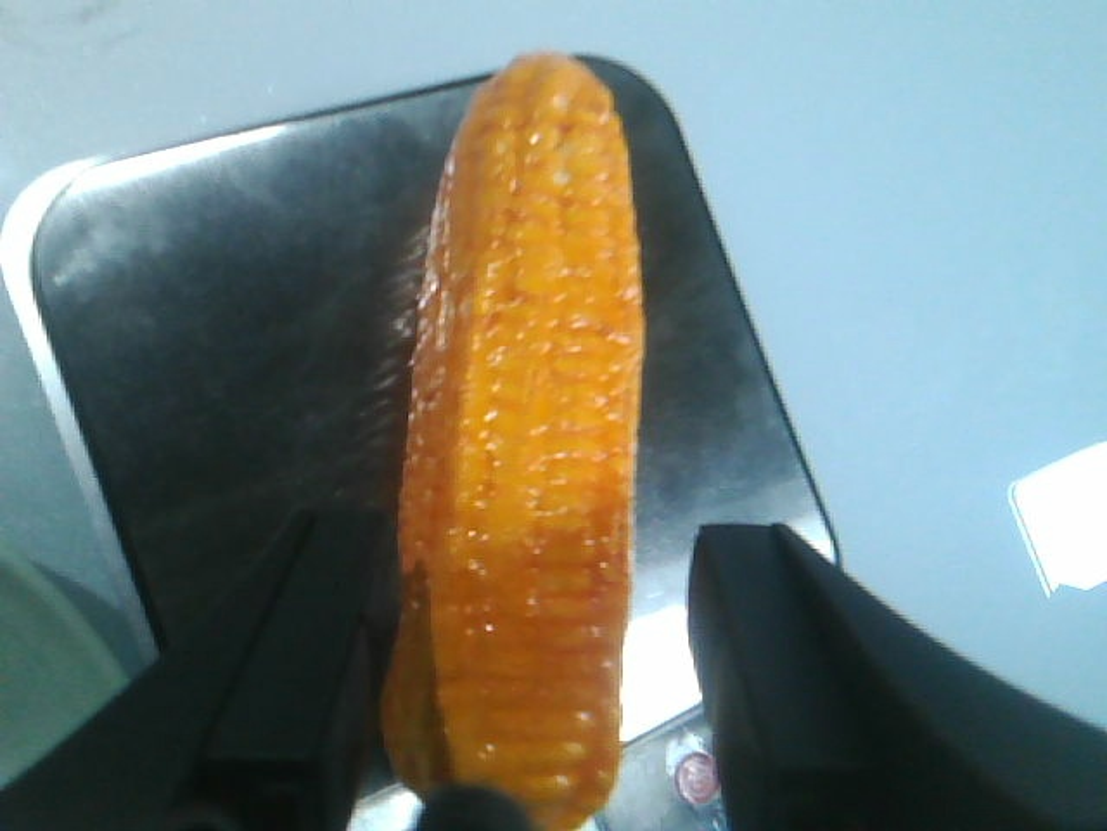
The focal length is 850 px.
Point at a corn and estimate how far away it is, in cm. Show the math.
Location: (516, 494)
Opposite edges: (409, 434), (634, 447)
Span in pixels = sqrt((634 - 409)^2 + (447 - 434)^2) = 225 px
Actual span ≈ 3.7 cm
Distance from the camera = focal length * actual span / span in pixels = 850 * 3.7 / 225 = 14.0 cm
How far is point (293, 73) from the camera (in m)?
0.21
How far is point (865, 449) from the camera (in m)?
0.24
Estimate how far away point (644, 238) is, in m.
0.19
